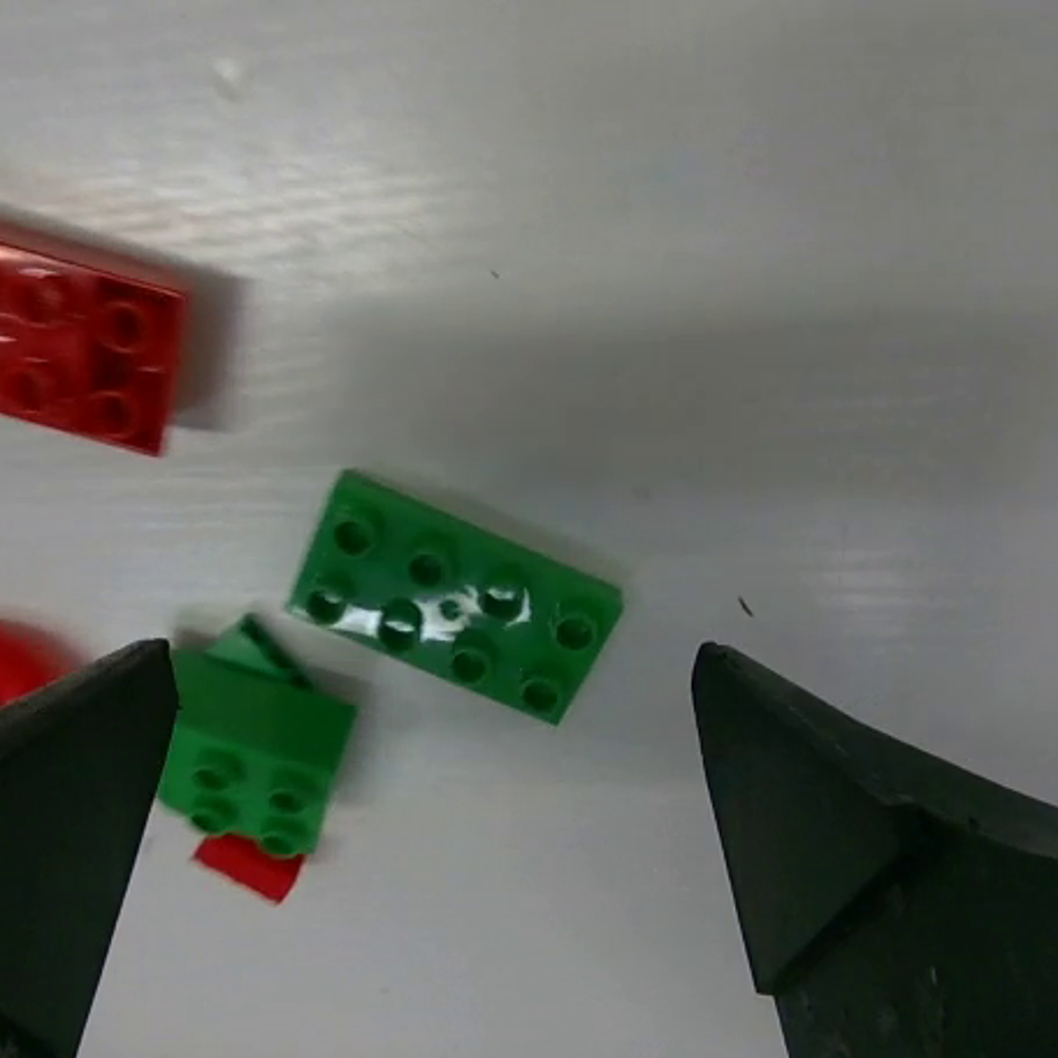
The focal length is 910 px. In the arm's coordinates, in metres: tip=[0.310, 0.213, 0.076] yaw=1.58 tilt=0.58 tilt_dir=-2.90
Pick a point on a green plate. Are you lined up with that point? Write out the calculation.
Green plate: pixel (458, 604)
Spot straight below the gripper: (465, 590)
Offset right in the image ~ -0.001 m
Offset up in the image ~ -0.003 m
Image right, in the arm's axes = (cos(yaw), sin(yaw)) = (cos(1.58), sin(1.58)) = (-0.009, 1.000)
Image up, in the arm's axes = (-sin(yaw), cos(yaw)) = (-1.000, -0.009)
Move = offset right * image right + offset up * image up = -0.001 * (-0.009, 1.000) + (-0.003) * (-1.000, -0.009) = (0.003, -0.001) m
Goal = tip + move = (0.310, 0.213) + (0.003, -0.001) = (0.313, 0.212) m
Length of the move = sqrt(0.003**2 + (-0.001)**2) = 0.003 m
Lined up (within 0.02 m)? 0.003 < 0.02, so yes
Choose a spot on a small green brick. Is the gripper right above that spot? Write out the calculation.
Small green brick: pixel (261, 755)
Spot straight below the gripper: (465, 590)
Offset right in the image ~ -0.038 m
Offset up in the image ~ -0.032 m
Image right, in the arm's axes = (cos(yaw), sin(yaw)) = (cos(1.58), sin(1.58)) = (-0.009, 1.000)
Image up, in the arm's axes = (-sin(yaw), cos(yaw)) = (-1.000, -0.009)
Move = offset right * image right + offset up * image up = -0.038 * (-0.009, 1.000) + (-0.032) * (-1.000, -0.009) = (0.032, -0.038) m
Goal = tip + move = (0.310, 0.213) + (0.032, -0.038) = (0.342, 0.175) m
Length of the move = sqrt(0.032**2 + (-0.038)**2) = 0.050 m
Lined up (within 0.02 m)? 0.050 >= 0.02, so no
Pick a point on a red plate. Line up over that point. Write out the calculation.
Red plate: pixel (12, 321)
Spot straight below the gripper: (465, 590)
Offset right in the image ~ -0.080 m
Offset up in the image ~ 0.054 m
Image right, in the arm's axes = (cos(yaw), sin(yaw)) = (cos(1.58), sin(1.58)) = (-0.009, 1.000)
Image up, in the arm's axes = (-sin(yaw), cos(yaw)) = (-1.000, -0.009)
Move = offset right * image right + offset up * image up = -0.080 * (-0.009, 1.000) + 0.054 * (-1.000, -0.009) = (-0.053, -0.080) m
Goal = tip + move = (0.310, 0.213) + (-0.053, -0.080) = (0.257, 0.133) m
Length of the move = sqrt((-0.053)**2 + (-0.080)**2) = 0.096 m
Already lined up (within 0.02 m)? 0.096 >= 0.02, so no
